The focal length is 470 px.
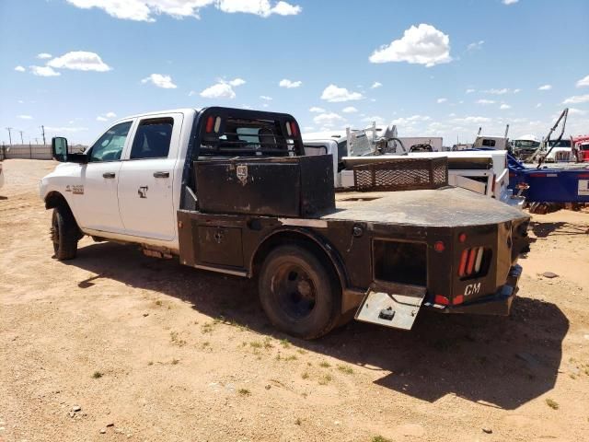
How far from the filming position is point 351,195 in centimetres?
521

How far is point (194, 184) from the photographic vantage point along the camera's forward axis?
497cm

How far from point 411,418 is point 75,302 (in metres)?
3.91

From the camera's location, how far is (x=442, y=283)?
131 inches

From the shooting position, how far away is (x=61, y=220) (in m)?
6.83

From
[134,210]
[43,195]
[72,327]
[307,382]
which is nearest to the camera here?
[307,382]

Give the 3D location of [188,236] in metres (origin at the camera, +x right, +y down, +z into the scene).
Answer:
(-1.09, 0.16, 4.81)

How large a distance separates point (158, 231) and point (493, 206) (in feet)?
11.5

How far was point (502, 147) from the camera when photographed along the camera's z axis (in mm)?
25625

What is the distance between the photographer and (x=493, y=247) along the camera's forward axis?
11.2ft

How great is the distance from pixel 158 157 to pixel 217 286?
1.68 metres

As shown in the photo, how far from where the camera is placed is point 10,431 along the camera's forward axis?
2.91 metres

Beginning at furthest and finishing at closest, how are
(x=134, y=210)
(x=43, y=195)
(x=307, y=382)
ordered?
1. (x=43, y=195)
2. (x=134, y=210)
3. (x=307, y=382)

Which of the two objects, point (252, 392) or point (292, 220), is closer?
point (252, 392)

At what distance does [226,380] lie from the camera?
349cm

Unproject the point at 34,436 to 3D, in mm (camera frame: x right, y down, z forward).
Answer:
(-1583, 1309, 2871)

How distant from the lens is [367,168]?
5309mm

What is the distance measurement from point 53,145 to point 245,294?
325cm

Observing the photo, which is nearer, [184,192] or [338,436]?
[338,436]

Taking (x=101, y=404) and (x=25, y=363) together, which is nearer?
(x=101, y=404)

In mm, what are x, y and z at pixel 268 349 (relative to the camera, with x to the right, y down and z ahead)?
(-222, 1088, 3996)

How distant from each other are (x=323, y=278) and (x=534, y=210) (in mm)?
9554

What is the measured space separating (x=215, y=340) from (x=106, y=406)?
3.91 feet
